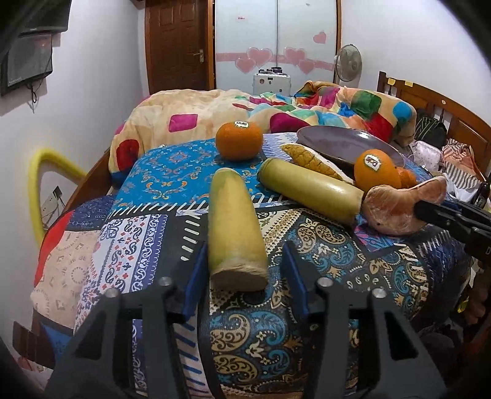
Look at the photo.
The stickered orange located at [239, 141] has a width of 64 mm.
Looking through the camera, the peeled pomelo wedge located at [395, 208] is about 130 mm away.
When the crumpled colourful blanket located at [337, 104] and the stickered orange located at [239, 141] are compared by distance to the camera, the closer is the stickered orange.
Measured point to point, the crumpled colourful blanket located at [337, 104] and the stickered orange located at [239, 141] are 808 mm apart.
